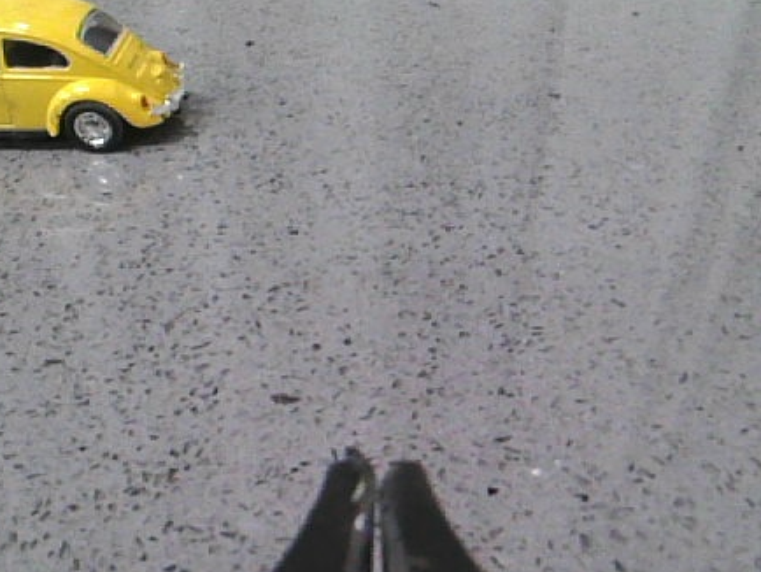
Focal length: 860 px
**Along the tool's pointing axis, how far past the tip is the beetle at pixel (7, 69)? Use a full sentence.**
Counting only the direction the gripper points, the beetle at pixel (7, 69) is ahead of the jaw tips by 0.180 m.

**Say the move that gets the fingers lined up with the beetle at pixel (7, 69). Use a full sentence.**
Pointing the fingers straight at the beetle at pixel (7, 69) calls for a shift of 0.113 m to the left and 0.039 m up.

